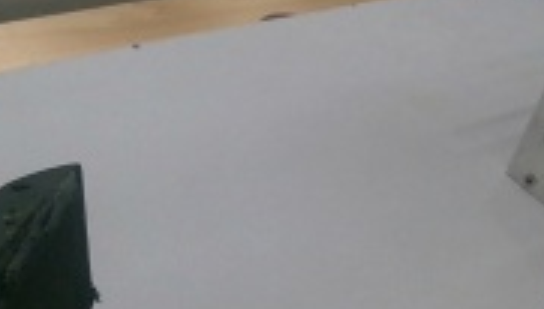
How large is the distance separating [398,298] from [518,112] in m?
0.212

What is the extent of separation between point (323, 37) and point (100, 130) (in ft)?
0.674

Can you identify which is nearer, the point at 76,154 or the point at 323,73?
the point at 76,154

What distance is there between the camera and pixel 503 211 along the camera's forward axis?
0.371 meters

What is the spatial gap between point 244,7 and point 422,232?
12.00 inches

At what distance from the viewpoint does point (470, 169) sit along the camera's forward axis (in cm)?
39.9

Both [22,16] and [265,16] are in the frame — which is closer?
[265,16]

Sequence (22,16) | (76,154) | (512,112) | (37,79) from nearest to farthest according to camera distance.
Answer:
(76,154), (37,79), (512,112), (22,16)

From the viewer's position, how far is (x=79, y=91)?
0.409 metres

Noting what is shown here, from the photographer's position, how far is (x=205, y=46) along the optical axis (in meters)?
0.476

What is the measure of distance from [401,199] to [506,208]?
0.062 meters

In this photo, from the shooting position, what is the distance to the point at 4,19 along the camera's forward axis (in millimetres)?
1850

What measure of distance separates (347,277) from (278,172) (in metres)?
0.083

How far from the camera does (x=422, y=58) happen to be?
1.660ft

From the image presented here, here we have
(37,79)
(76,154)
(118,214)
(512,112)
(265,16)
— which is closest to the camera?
(118,214)

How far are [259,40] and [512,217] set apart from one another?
0.225m

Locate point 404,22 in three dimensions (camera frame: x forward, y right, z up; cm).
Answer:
(55.0, 10.9, 10.9)

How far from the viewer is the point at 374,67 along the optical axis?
485mm

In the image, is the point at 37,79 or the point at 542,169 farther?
the point at 37,79

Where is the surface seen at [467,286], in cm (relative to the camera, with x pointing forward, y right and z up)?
(32.1, 9.6, -6.5)

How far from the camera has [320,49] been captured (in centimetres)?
49.3

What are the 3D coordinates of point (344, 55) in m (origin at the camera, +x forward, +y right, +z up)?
(0.492, 0.053, 0.073)

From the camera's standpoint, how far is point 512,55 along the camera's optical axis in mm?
528
